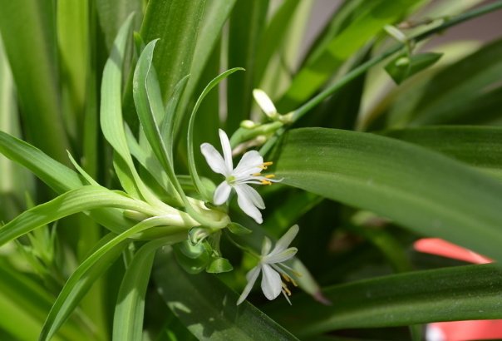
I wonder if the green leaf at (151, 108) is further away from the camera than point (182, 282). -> no
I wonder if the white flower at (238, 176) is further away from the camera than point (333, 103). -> no
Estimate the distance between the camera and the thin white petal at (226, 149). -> 19.5 centimeters
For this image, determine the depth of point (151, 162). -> 20.8 centimeters
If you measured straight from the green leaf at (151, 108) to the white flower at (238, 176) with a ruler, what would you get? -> 2.6 centimeters
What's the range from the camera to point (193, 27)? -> 21.6 centimeters
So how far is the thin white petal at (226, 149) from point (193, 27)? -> 4.0 centimeters
